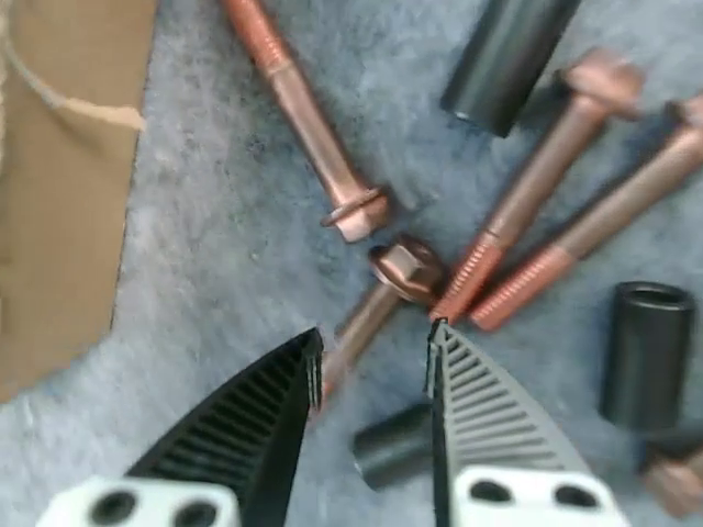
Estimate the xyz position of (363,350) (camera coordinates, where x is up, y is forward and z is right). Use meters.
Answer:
(-0.026, 0.150, 0.003)

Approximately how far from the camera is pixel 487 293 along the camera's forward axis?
13.8 centimetres

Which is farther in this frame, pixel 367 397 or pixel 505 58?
pixel 367 397

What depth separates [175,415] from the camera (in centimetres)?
17.4

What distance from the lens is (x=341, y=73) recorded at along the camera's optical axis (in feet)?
0.447

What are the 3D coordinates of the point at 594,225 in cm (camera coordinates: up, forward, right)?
(0.9, 12.4, 6.0)

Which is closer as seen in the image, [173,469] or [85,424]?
[173,469]

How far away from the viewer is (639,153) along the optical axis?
126 millimetres

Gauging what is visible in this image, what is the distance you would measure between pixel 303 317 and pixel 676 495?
112 mm

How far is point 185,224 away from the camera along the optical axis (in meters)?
0.156

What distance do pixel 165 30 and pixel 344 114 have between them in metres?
0.058

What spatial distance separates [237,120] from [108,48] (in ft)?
0.121

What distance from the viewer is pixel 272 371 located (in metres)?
0.111

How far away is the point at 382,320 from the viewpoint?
0.141 m

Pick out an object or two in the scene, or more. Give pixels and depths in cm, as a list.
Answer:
- copper bolt [379, 302]: 13.7 cm

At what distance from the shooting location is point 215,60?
143 mm

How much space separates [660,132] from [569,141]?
0.084 feet

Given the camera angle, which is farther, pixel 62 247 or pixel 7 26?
pixel 62 247
